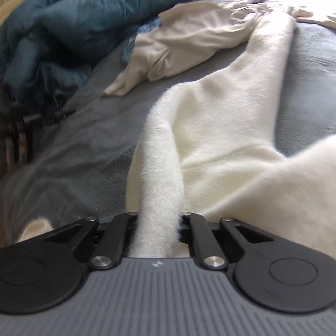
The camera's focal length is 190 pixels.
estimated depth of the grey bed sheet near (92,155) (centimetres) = 29
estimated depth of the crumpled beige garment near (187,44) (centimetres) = 33
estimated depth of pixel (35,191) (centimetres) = 31
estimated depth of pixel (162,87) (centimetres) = 33
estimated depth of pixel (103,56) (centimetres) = 60
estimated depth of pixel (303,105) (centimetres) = 18
